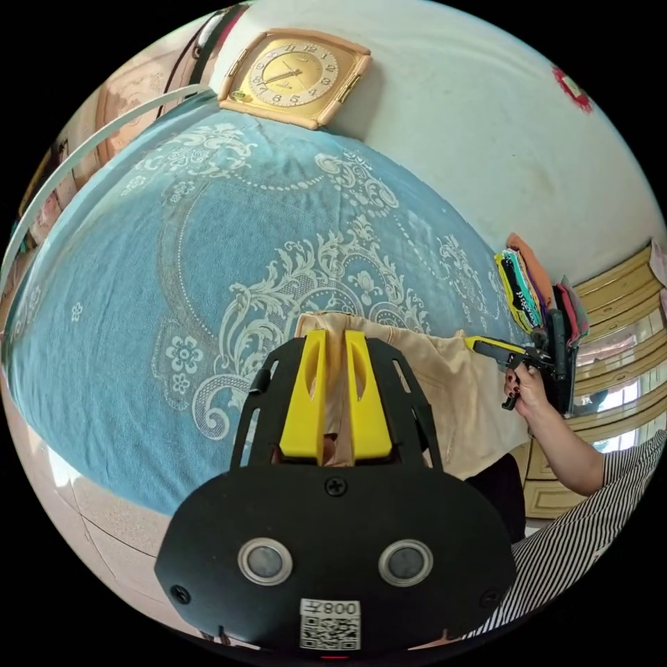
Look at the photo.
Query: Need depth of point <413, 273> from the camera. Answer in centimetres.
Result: Around 48.8 centimetres.
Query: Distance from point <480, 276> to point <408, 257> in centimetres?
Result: roughly 56.3 centimetres
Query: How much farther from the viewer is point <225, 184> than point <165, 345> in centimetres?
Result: Estimated 9.2 centimetres.
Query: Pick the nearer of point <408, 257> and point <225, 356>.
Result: Closer: point <225, 356>
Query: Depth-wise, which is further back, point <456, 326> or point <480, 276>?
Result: point <480, 276>
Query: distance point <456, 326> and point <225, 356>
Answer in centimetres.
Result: Roughly 59.3 centimetres.
